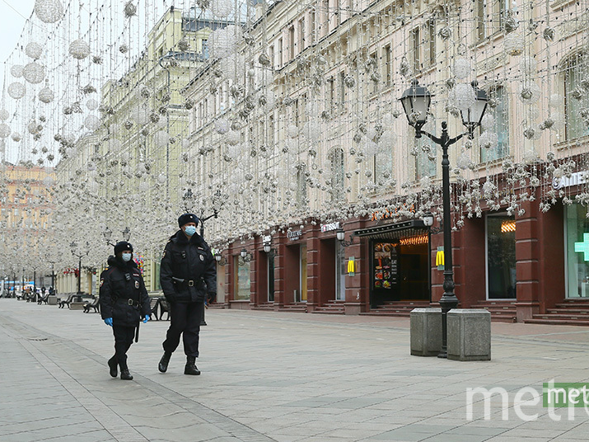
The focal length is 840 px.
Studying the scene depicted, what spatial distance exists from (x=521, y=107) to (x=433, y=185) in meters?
4.73

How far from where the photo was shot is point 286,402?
895 cm

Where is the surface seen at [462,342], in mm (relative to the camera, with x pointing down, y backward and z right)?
(1924, -13325, 2661)

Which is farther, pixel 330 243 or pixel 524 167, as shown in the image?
pixel 330 243

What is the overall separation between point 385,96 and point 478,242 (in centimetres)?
641

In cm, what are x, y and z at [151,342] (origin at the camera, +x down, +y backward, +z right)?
(279, -1929, -328)

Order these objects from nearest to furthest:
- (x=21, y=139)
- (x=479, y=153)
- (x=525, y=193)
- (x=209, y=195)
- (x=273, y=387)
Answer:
(x=273, y=387) → (x=21, y=139) → (x=525, y=193) → (x=479, y=153) → (x=209, y=195)

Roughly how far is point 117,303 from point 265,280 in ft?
124

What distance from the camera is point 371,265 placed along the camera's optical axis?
118ft

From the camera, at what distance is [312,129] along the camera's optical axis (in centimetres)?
1794

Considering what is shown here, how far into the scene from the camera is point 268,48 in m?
44.3

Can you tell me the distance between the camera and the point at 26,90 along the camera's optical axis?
1627 centimetres

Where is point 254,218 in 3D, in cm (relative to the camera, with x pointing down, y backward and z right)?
(-13, -3730, -176)

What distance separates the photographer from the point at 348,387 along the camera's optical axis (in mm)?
10091

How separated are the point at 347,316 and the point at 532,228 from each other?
11.9 meters

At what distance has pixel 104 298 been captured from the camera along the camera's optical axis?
36.4 ft

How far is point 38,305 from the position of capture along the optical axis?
214ft

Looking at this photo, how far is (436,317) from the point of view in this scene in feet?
47.4

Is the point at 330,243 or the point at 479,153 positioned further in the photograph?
the point at 330,243

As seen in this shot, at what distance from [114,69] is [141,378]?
18.7 feet

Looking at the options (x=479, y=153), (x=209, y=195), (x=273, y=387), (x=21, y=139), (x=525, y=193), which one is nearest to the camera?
(x=273, y=387)

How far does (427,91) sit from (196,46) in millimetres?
4120

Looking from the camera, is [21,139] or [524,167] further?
[524,167]
